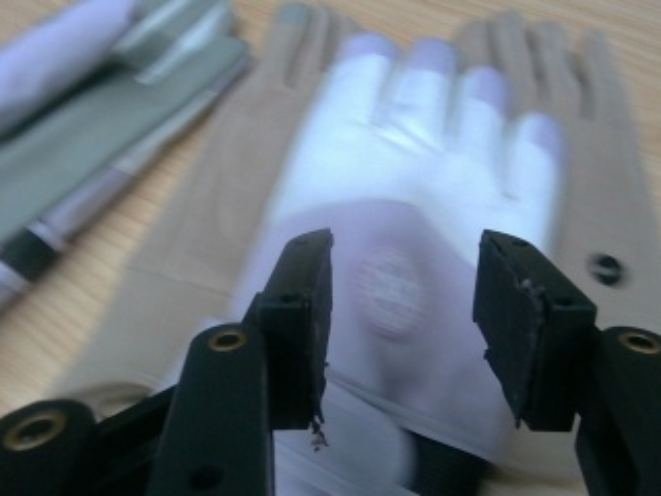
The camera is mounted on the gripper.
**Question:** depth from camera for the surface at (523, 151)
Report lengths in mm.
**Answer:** ~181 mm

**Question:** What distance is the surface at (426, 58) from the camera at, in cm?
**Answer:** ~20.0 cm

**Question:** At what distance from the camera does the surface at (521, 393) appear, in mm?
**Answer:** ~73 mm

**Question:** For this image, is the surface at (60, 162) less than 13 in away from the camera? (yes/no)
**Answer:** yes

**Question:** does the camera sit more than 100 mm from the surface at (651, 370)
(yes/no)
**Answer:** no

